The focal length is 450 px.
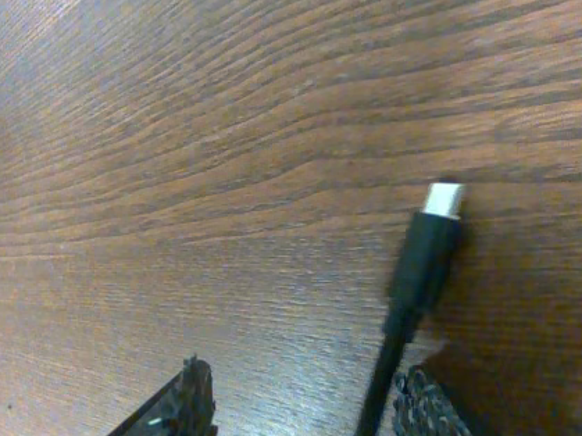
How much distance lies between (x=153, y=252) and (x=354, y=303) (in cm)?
9.3

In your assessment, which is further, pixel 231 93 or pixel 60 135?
pixel 60 135

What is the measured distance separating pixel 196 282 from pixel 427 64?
0.103 m

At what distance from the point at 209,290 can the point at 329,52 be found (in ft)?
0.280

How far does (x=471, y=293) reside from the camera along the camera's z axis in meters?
0.093

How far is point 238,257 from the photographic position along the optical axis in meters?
0.142

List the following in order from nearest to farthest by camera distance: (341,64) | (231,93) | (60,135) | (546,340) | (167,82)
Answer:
1. (546,340)
2. (341,64)
3. (231,93)
4. (167,82)
5. (60,135)

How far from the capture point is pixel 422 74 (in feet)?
0.325

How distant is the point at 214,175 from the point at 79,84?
109 mm

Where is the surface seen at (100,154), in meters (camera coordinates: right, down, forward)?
(-0.083, -0.028, 0.202)

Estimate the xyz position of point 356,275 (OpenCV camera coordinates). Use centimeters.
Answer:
(1.6, 1.4, 11.3)

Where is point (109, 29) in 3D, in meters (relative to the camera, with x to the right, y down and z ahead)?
(-0.077, -0.080, 0.194)

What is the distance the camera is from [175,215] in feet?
0.538

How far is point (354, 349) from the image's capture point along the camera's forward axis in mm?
113

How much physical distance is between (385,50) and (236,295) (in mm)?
84

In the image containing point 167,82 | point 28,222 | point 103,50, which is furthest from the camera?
point 28,222

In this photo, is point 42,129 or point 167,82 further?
point 42,129

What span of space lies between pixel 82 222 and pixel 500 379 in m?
0.191

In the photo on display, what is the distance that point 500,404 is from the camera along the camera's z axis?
3.51 inches

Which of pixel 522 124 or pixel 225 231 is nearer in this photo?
pixel 522 124

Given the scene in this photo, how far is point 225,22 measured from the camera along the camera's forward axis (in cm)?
14.3

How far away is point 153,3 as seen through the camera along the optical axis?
17.0 centimetres

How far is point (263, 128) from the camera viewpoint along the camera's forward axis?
5.24 inches
